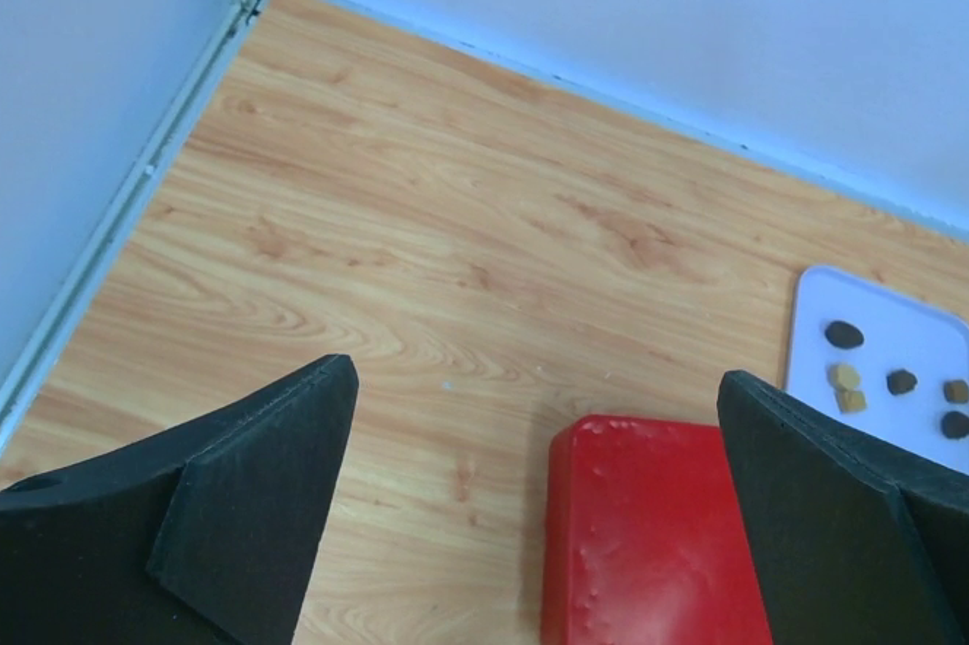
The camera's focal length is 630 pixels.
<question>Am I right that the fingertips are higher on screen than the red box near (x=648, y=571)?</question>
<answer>yes</answer>
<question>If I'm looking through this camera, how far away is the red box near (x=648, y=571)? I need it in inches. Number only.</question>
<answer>17.8</answer>
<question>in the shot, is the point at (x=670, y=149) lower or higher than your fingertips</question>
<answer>higher</answer>
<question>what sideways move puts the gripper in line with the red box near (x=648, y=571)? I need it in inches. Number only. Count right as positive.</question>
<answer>3.1</answer>
